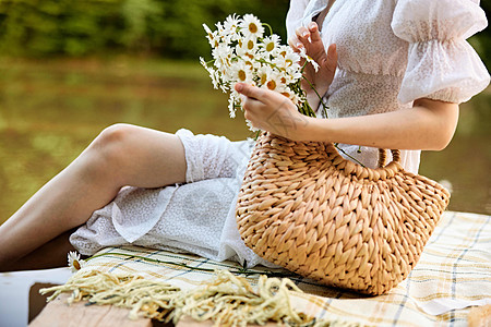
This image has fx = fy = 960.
More than 0.09 m wide: is that true of the bouquet of daisies? -> yes
Find the depth of the bouquet of daisies. -> 1.74 m
Checking: how far is the wicker basket bag from my camera right now? -> 1.73 m
